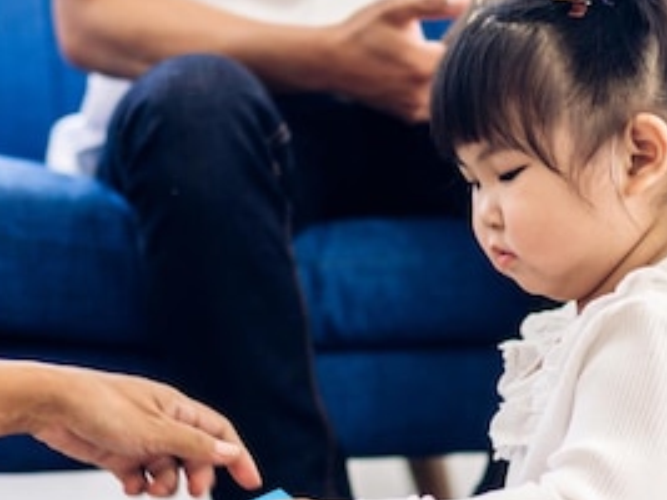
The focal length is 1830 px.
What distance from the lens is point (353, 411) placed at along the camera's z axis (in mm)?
1700

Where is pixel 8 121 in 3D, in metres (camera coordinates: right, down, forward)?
(-0.39, -0.15, 2.19)

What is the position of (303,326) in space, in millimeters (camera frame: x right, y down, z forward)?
(-25, 64, 1535)

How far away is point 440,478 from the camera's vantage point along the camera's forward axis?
89.1 inches

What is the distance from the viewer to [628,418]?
3.46ft

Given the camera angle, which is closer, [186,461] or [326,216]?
[186,461]

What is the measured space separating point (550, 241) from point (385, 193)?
662mm

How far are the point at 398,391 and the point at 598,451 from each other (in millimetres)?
671

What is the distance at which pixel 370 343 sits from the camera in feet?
5.59

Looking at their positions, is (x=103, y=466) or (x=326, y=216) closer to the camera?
(x=103, y=466)

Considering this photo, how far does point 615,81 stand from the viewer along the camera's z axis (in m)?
1.17

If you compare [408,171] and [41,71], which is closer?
[408,171]

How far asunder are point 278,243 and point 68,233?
19 cm

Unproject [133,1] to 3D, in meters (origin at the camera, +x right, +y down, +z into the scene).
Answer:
(-0.20, -0.24, 1.80)

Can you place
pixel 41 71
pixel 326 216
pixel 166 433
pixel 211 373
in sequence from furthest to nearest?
pixel 41 71, pixel 326 216, pixel 211 373, pixel 166 433

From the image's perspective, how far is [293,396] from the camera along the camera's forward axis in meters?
1.50

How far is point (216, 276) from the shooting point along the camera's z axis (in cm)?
152

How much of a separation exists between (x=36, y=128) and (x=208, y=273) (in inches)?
29.3

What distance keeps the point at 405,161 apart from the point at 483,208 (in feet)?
2.03

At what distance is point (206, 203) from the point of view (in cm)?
154

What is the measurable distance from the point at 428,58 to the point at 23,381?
2.47 ft

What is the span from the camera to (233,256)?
152 centimetres

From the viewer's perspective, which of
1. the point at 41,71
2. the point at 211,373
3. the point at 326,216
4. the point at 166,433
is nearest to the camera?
the point at 166,433
